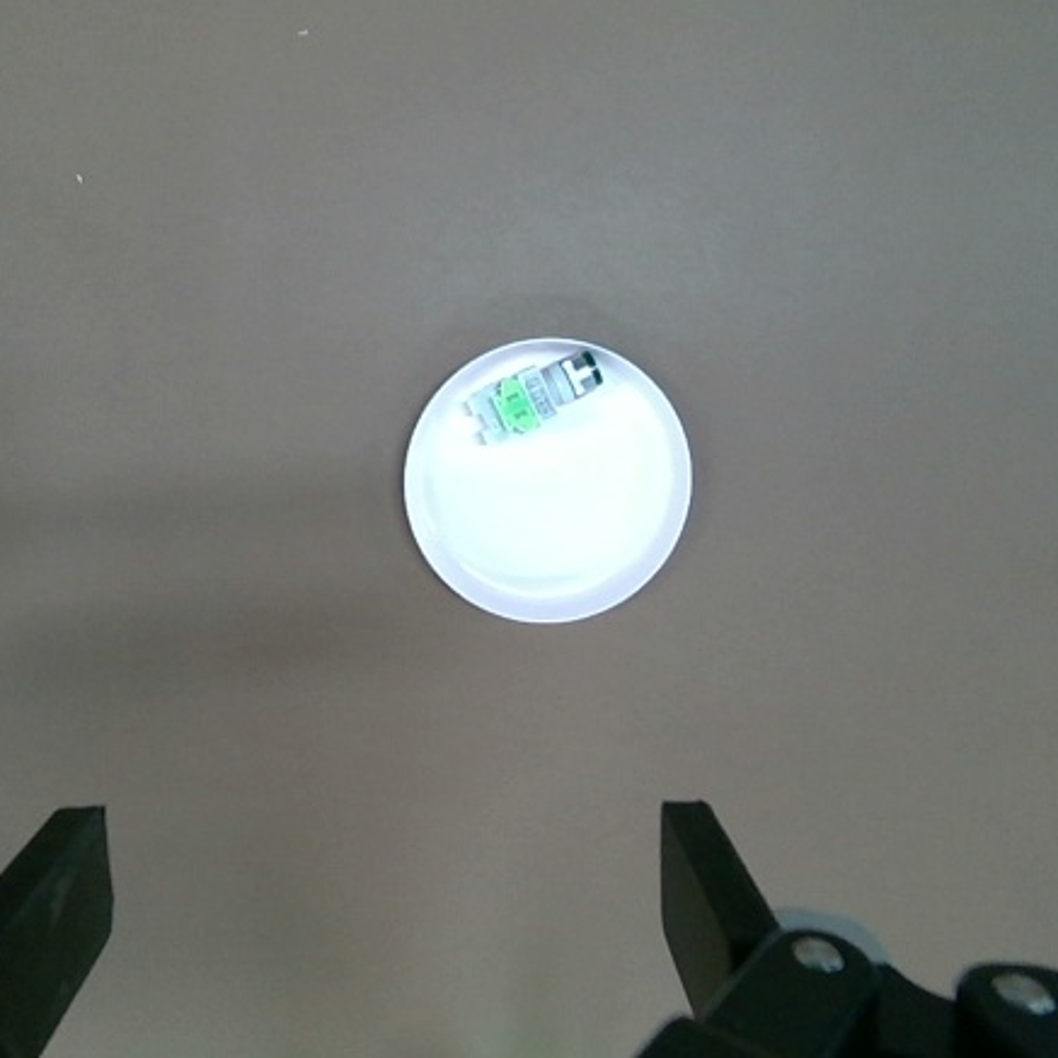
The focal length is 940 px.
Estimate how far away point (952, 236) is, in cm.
60.0
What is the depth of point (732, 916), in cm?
11.5
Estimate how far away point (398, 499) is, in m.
0.618
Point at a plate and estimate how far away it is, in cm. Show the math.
Position in the image: (545, 524)
Opposite edges: (405, 480), (691, 480)
Size in the image = 691 - 405 = 286 px
True size ≈ 18.5 cm
Distance = focal length × true size / size in the image = 940 × 18.5 / 286 = 60.8 cm
